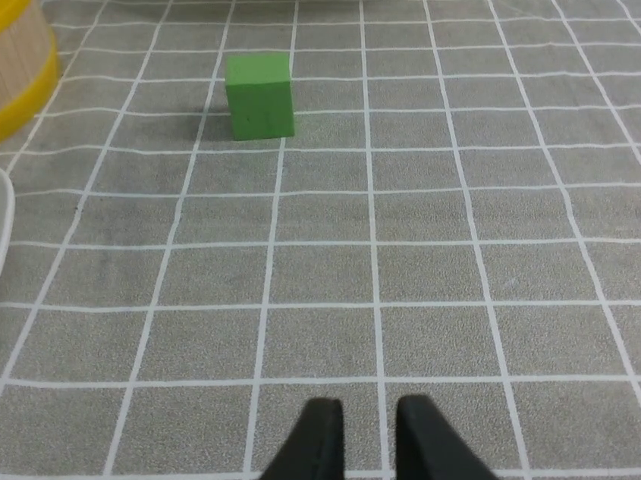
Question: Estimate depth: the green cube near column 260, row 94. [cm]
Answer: That's 38.0 cm.

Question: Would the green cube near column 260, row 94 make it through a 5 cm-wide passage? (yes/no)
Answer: yes

